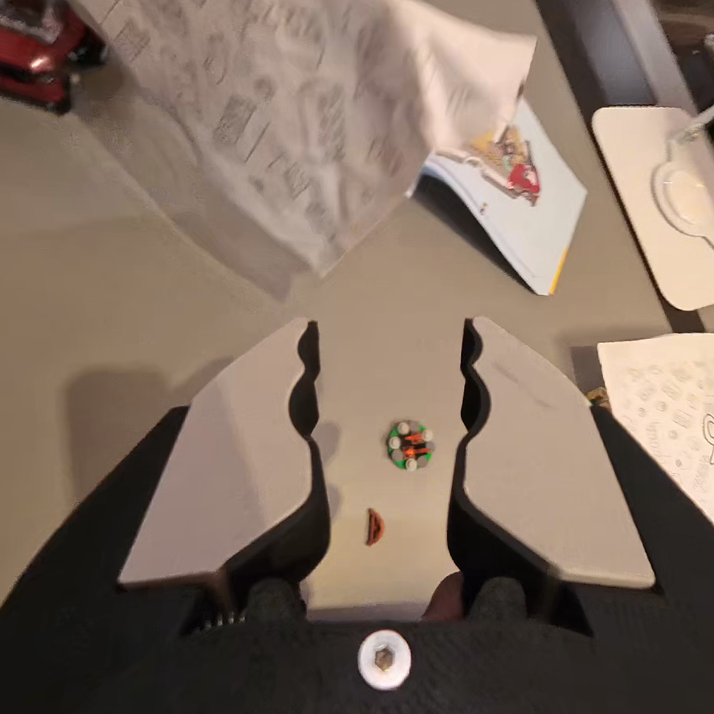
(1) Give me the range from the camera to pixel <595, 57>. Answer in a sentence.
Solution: The distance from the camera to pixel <595, 57> is 46.1 centimeters.
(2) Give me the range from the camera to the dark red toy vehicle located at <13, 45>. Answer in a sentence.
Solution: The distance from the camera to the dark red toy vehicle located at <13, 45> is 26.0 centimeters.
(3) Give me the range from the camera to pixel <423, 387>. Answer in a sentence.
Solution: The distance from the camera to pixel <423, 387> is 31.5 centimeters.
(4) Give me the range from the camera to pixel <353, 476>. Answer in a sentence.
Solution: The distance from the camera to pixel <353, 476> is 28.7 centimeters.
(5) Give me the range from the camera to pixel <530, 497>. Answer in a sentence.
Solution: The distance from the camera to pixel <530, 497> is 7.1 centimeters.
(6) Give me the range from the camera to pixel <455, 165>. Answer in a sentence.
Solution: The distance from the camera to pixel <455, 165> is 31.5 centimeters.
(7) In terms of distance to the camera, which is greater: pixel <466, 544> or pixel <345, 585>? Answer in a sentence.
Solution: Of pixel <466, 544> and pixel <345, 585>, the one sitting further away is pixel <345, 585>.
